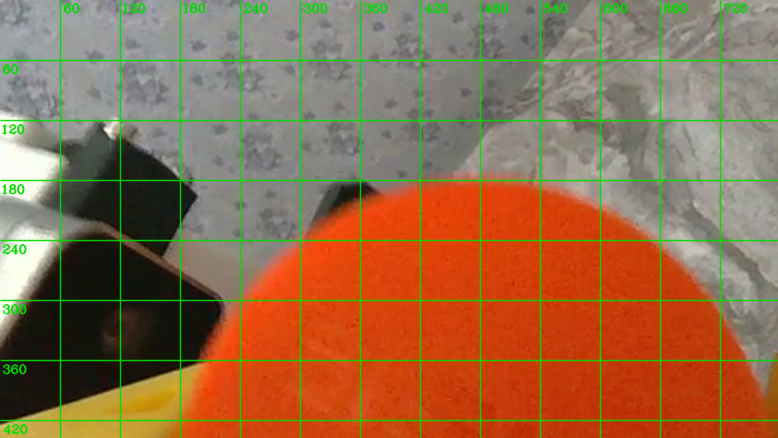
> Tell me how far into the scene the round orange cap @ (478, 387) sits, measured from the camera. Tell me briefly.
The estimated depth of the round orange cap @ (478, 387) from the camera is 6 cm.
